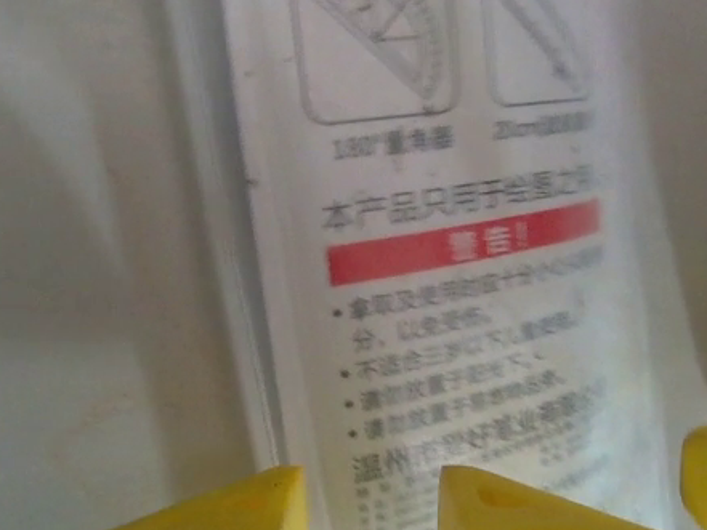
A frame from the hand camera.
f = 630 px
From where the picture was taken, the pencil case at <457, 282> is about 109 mm away.
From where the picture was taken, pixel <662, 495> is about 146 mm away.
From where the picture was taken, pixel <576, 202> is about 121 mm away.
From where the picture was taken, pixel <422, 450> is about 114 mm away.
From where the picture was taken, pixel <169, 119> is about 90 mm away.
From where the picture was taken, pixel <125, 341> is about 92 mm away.
